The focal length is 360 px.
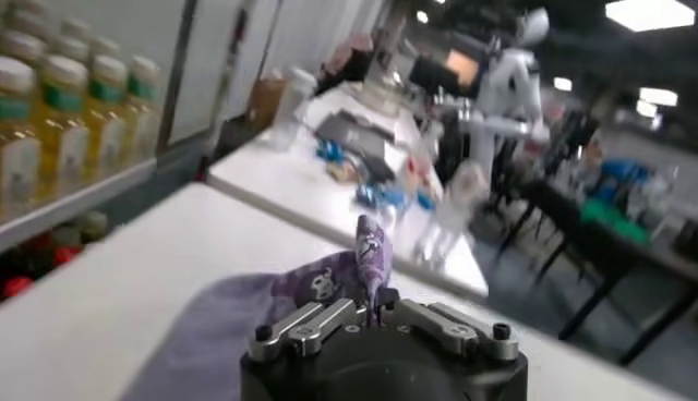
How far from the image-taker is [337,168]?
0.928m

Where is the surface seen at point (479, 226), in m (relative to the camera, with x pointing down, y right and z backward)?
(0.201, 1.320, -3.646)

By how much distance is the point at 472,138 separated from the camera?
7.100ft

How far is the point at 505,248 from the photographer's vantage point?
10.982ft

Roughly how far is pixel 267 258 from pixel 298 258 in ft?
0.163

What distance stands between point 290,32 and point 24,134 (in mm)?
3154

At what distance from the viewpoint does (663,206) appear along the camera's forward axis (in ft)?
20.220

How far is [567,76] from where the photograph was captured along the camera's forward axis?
6.472 metres

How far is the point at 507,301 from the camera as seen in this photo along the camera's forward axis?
2.488 meters

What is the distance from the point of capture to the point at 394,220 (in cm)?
82.2

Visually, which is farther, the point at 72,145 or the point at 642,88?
the point at 642,88

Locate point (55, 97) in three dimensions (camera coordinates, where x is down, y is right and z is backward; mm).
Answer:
(-141, -383, -464)

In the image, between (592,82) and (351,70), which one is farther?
(592,82)

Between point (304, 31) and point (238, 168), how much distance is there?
10.885 ft

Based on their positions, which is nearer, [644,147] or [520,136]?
[520,136]

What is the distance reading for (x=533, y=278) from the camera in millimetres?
3053

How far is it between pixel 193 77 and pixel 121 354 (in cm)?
196.4
